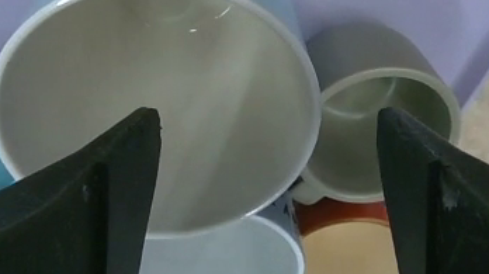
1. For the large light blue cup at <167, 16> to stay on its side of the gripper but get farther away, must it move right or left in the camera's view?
left
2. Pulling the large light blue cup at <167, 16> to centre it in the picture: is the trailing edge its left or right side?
left
